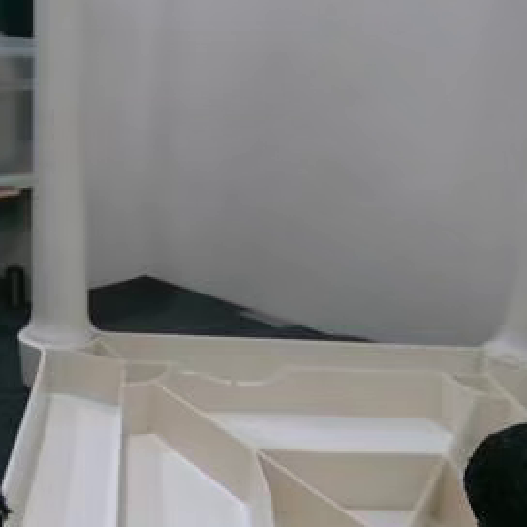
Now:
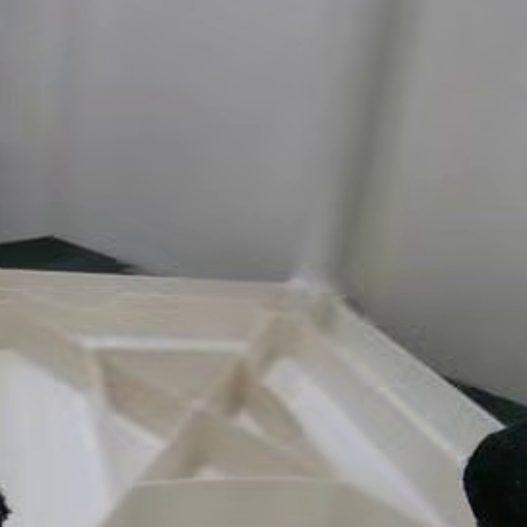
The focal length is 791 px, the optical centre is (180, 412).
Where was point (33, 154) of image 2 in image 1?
[126, 190]
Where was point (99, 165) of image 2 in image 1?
[206, 200]
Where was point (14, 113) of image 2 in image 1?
[102, 147]
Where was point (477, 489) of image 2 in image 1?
on the gripper
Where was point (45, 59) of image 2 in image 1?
[139, 86]
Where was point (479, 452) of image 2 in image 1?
on the gripper
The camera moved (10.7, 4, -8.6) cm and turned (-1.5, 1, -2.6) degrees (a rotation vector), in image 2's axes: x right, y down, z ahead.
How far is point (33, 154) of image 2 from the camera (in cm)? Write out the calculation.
In image 1: (126, 190)
Lens distortion: small
Without the rotation = (126, 190) rotated by (1.5, -1, 2.6) degrees = (122, 165)
Parallax in x = 122 - 33 = 89 px
Pixels from centre = 122 - 180 = -58 px
Depth = (focal length * move right - pixels from centre * move ahead) / parallax = (791 * 10.7 - (-58) * (-8.6)) / 89 = (8463.7 - 498.8) / 89 = 7964.9 / 89 = 89.5 cm
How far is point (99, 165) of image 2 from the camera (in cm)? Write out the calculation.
In image 1: (206, 200)
Lens distortion: small
Without the rotation = (206, 200) rotated by (1.5, -1, 2.6) degrees = (202, 179)
Parallax in x = 202 - 99 = 103 px
Pixels from centre = 202 - 180 = 22 px
Depth = (focal length * move right - pixels from centre * move ahead) / parallax = (791 * 10.7 - 22 * (-8.6)) / 103 = (8463.7 - (-189.2)) / 103 = 8652.9 / 103 = 84.0 cm
